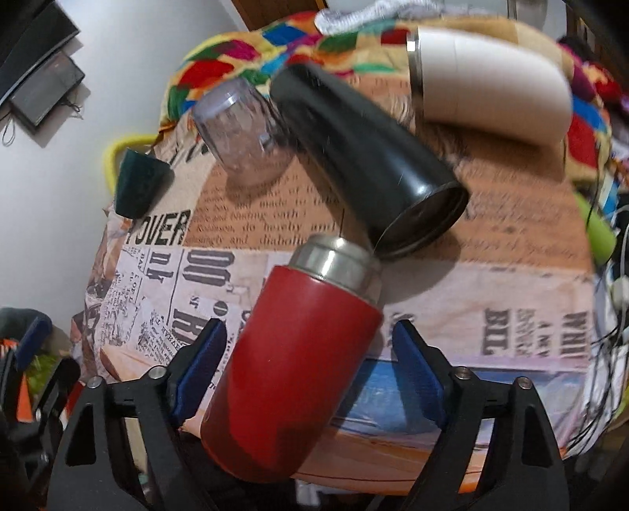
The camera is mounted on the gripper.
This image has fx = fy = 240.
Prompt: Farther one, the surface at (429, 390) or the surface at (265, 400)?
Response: The surface at (265, 400)

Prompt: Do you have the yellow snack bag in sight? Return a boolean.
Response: False

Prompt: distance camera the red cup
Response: 9.0cm

